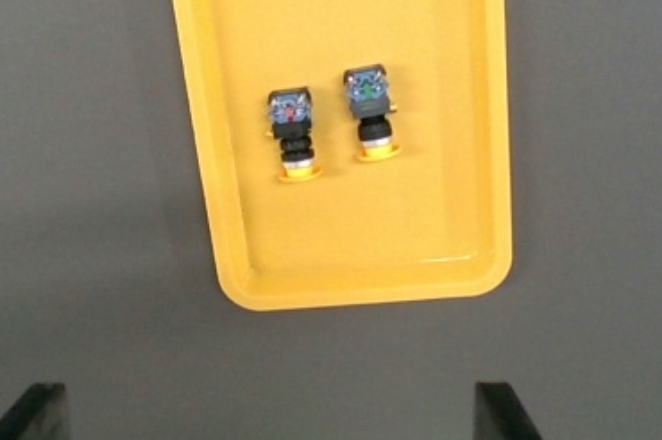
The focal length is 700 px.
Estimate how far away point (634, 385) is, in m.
0.670
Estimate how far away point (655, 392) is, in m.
0.671
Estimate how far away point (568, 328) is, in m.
0.657
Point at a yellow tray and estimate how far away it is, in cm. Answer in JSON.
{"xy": [285, 8], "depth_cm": 58.8}
